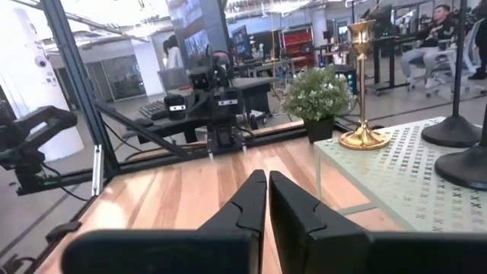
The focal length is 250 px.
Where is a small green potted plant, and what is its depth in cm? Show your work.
Position in the image: (318, 95)
Endpoints: (300, 117), (346, 81)
Apparent span = sqrt((346 - 300)^2 + (117 - 81)^2) = 58 px
Physical span ≈ 15.6 cm
Distance from the camera = focal length * physical span / apparent span = 250 * 15.6 / 58 = 67.2 cm
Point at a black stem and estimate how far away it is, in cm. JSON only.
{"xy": [459, 65], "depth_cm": 29.0}
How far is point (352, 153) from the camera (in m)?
0.321
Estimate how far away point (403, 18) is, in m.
3.978
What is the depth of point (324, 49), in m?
4.610
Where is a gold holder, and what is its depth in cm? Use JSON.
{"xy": [362, 139], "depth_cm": 33.2}
